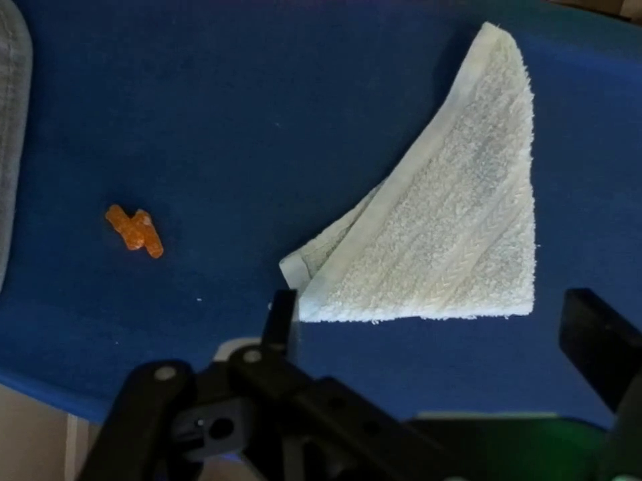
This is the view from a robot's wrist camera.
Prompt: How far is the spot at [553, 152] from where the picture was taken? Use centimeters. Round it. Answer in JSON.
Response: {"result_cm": 30}

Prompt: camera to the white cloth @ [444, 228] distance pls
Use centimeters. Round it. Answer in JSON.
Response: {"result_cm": 30}

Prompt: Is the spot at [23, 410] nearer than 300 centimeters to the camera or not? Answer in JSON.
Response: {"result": true}

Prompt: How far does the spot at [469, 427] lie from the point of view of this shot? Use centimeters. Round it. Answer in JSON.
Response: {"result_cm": 9}

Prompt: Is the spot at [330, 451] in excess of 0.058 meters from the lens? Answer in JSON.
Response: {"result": true}

